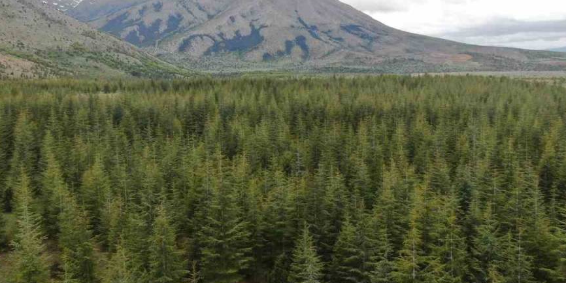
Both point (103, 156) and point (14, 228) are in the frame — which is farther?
point (103, 156)

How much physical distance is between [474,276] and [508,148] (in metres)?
38.7

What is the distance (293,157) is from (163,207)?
36879 mm

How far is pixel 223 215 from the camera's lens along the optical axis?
148 ft

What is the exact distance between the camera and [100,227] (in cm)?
4937

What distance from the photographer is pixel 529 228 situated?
141 ft

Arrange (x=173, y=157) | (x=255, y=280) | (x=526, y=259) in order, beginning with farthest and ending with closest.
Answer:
1. (x=173, y=157)
2. (x=255, y=280)
3. (x=526, y=259)

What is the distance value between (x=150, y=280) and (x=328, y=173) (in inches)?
1547

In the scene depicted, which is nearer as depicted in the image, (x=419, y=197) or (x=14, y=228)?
(x=419, y=197)

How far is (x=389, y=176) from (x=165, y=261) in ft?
95.6

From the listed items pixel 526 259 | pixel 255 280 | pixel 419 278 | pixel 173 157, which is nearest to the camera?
pixel 419 278

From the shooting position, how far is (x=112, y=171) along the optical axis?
6226 cm

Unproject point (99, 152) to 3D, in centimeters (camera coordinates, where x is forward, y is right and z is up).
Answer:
(7107, -2945, -179)

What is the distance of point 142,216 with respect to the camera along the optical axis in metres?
45.2

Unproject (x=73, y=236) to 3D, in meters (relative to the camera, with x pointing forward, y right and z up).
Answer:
(42.06, -19.69, -8.89)

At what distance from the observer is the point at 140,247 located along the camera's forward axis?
41430 mm

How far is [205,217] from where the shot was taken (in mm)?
48359

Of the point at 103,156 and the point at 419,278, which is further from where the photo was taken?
the point at 103,156

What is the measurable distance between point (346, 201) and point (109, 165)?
40364mm

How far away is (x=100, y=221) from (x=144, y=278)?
71.8ft

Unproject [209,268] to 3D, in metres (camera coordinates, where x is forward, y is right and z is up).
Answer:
(43.53, -7.05, -12.08)

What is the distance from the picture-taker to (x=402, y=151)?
72191 millimetres

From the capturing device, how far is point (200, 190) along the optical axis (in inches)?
2133
